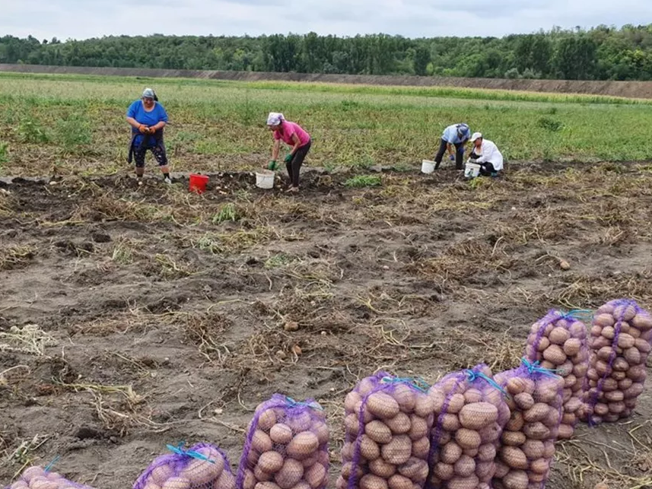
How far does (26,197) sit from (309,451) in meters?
7.61

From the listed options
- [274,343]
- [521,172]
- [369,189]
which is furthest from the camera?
[521,172]

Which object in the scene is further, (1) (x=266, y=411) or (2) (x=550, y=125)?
(2) (x=550, y=125)

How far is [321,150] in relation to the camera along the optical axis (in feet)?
48.4

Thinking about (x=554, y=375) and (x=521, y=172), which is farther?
(x=521, y=172)

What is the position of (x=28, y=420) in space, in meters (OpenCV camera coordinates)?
(-1.77, 1.05, 3.55)

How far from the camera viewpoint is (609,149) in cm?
1786

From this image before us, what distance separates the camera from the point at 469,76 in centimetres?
7791

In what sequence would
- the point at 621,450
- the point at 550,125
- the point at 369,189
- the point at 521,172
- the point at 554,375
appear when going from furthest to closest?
the point at 550,125
the point at 521,172
the point at 369,189
the point at 621,450
the point at 554,375

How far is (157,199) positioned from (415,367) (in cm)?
553

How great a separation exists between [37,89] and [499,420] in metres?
34.2

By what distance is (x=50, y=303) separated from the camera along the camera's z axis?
5188 mm

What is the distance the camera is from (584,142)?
18787 mm

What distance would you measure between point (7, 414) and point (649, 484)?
3.68m

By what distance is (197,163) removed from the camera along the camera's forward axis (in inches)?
478

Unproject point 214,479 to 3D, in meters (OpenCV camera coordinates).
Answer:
(-0.38, 0.80, 2.05)

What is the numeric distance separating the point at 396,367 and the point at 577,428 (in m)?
1.26

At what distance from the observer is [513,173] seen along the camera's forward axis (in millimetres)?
12936

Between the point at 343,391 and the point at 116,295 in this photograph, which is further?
the point at 116,295

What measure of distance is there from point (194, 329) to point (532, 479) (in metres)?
2.83

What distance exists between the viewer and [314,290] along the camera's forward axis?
5.86m

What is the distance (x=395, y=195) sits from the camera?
33.3 ft

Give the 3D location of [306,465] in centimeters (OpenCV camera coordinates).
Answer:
(-7, 82, 226)
